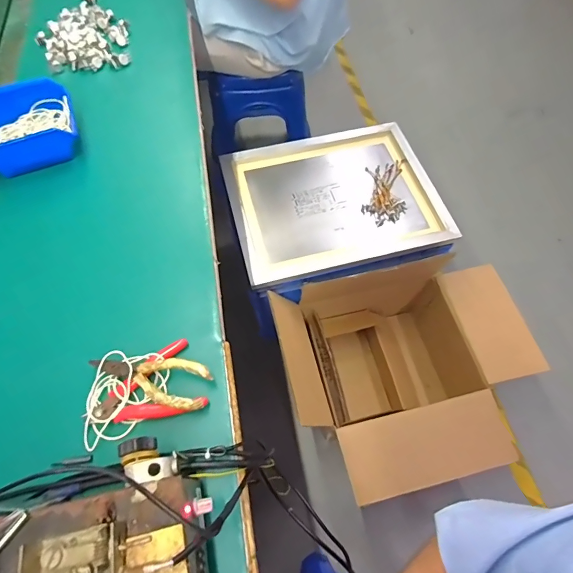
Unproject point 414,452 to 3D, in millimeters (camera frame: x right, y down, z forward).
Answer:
(302, 391, 912)

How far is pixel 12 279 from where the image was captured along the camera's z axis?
19.35 inches

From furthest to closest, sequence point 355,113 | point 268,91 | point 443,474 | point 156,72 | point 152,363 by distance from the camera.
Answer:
point 355,113 > point 268,91 > point 443,474 > point 156,72 > point 152,363

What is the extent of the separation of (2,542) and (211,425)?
0.587ft

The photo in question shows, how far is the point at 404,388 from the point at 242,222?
25.51 inches

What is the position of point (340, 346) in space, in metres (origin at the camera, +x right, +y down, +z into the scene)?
(0.159, 0.178, 1.149)

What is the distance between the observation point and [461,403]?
3.106 ft

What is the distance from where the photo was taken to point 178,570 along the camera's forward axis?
0.274m

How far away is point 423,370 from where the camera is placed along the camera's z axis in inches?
45.47

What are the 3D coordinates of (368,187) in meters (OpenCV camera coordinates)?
(0.217, -0.263, 1.027)

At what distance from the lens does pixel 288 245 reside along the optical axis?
1.024 metres

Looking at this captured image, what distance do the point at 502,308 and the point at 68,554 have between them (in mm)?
1016

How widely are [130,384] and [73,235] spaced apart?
28.5 centimetres

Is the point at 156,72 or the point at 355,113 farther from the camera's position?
the point at 355,113

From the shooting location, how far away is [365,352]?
1.162 meters

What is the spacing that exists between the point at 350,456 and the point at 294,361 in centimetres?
25.2

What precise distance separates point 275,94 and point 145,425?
1.041 m

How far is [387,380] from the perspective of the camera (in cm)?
113.6

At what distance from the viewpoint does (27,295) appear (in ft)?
1.648

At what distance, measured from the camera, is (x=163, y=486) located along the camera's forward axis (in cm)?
30.6

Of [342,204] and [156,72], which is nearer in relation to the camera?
[156,72]

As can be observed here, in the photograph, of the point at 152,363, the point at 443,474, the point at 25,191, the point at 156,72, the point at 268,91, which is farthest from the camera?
the point at 268,91

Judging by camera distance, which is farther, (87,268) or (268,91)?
(268,91)
